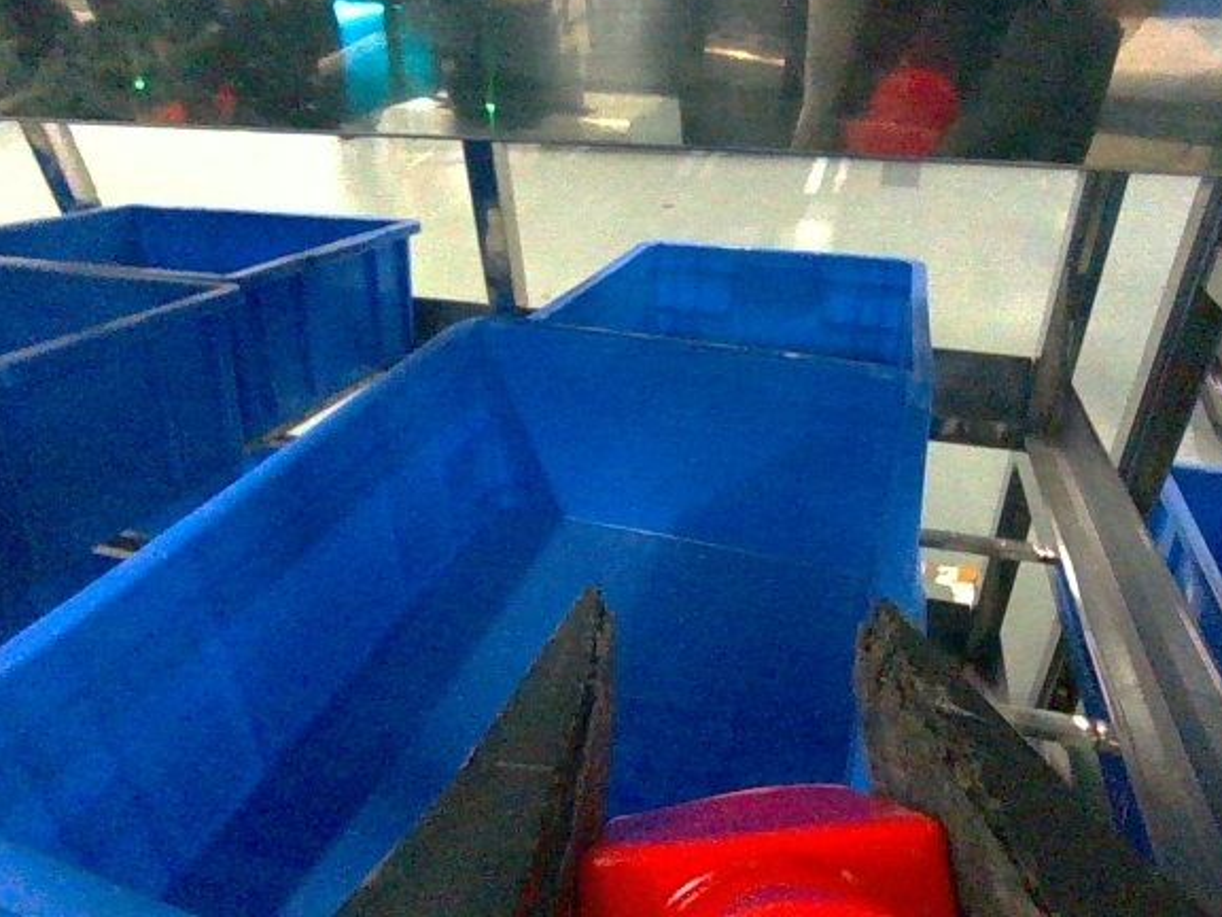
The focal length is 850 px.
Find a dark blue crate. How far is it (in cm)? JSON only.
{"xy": [283, 599], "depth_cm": 45.2}
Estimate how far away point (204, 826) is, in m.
0.420
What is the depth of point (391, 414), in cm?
52.8
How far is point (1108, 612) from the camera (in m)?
0.623
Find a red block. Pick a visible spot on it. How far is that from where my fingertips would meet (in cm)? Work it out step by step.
Where the fingertips would meet: pixel (730, 620), depth: about 10.1 cm
Red block: pixel (769, 860), depth: about 7.0 cm
Forward = object depth - fingertip depth = 7.0 - 10.1 = -3.1 cm
Right of the fingertips: about 0.0 cm
Down from the fingertips: about 1.3 cm
Distance = sqrt(forward^2 + right^2 + down^2) = sqrt((-3.1)^2 + 0.0^2 + 1.3^2) = 3.4 cm
